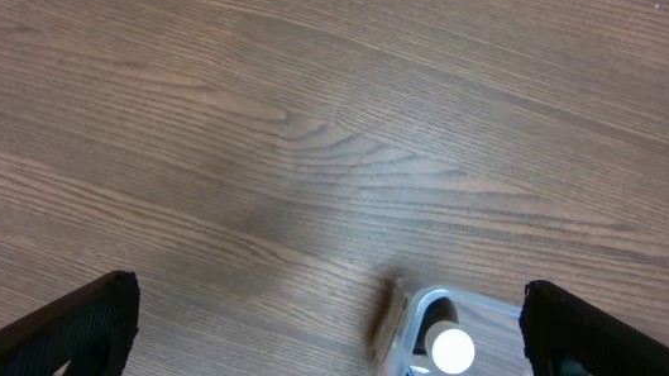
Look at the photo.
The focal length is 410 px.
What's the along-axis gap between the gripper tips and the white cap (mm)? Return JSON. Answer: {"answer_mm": 121}
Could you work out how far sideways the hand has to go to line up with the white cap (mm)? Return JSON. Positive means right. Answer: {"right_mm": 82}
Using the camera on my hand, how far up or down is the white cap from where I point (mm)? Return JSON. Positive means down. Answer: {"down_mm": 169}
